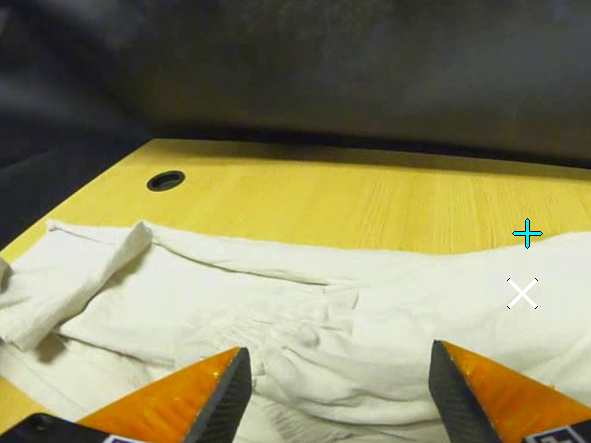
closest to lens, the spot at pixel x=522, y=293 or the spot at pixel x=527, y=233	The spot at pixel x=522, y=293
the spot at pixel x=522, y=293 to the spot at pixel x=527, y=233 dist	4.1 in
